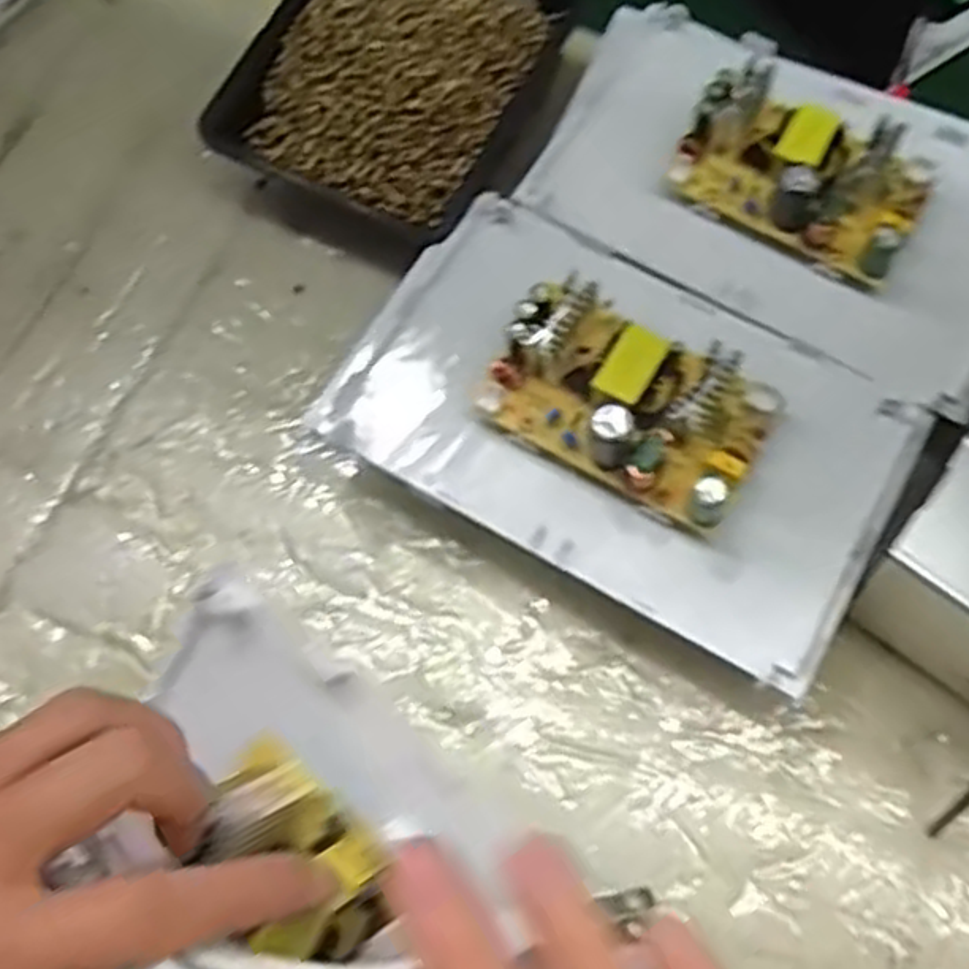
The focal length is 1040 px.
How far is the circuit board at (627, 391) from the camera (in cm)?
36.8
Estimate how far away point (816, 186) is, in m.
0.402
